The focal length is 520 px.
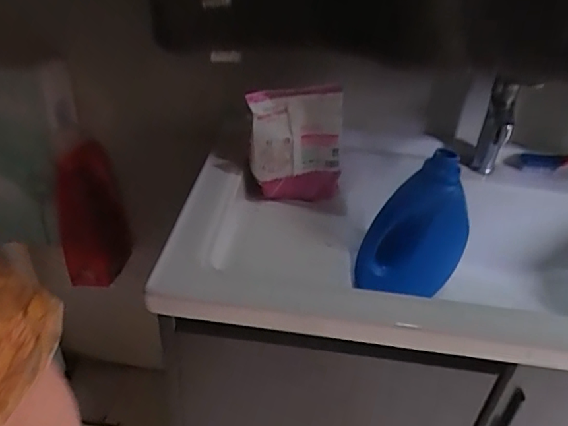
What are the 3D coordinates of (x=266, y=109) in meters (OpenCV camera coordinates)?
(-0.028, -0.169, 0.843)

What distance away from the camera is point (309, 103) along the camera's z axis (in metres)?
0.836

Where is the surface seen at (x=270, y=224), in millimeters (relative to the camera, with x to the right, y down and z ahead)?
(-22, 19, 871)

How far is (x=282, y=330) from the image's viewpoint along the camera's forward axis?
651 millimetres

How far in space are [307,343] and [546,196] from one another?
56.3cm

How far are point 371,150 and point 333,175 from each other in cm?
14.2

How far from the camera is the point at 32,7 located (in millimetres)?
891

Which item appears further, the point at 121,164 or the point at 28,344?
the point at 121,164

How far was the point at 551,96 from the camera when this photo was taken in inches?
31.41

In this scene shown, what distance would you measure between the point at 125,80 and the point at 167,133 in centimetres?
12.3

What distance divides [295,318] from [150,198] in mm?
586

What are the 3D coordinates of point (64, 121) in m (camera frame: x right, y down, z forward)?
(-0.431, -0.179, 1.017)

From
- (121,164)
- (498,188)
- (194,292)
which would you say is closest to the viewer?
(194,292)

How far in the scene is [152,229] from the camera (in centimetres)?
115.4

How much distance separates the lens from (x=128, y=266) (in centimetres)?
118.3

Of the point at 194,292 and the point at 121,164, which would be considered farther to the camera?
the point at 121,164

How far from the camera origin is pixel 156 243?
3.832 feet

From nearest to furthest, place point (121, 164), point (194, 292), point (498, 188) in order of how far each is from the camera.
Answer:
point (194, 292) < point (498, 188) < point (121, 164)

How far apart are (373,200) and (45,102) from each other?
0.653 metres

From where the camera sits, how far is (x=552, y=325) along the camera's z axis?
24.72 inches

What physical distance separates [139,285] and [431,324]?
2.489 feet

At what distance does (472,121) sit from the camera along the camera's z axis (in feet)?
3.105

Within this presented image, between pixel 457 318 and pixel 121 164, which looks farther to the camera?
pixel 121 164
